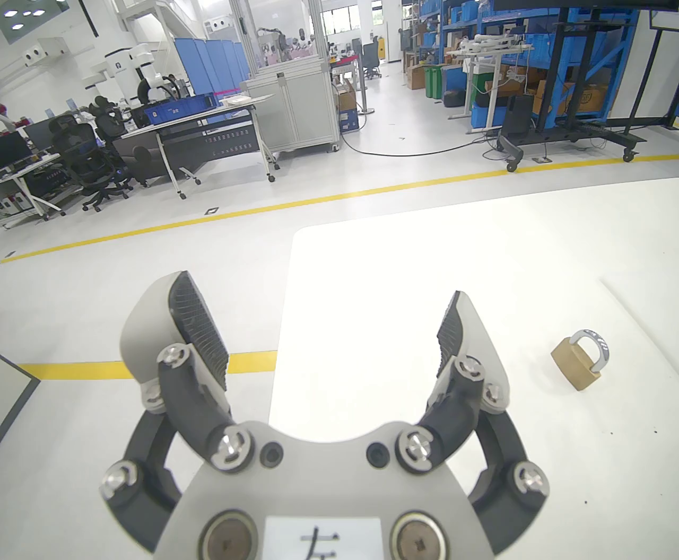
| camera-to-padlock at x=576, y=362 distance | 24 cm. |
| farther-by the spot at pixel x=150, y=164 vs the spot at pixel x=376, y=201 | 121 cm. |
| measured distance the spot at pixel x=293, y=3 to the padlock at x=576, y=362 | 371 cm. |
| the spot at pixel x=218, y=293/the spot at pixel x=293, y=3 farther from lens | The spot at pixel x=293, y=3. |
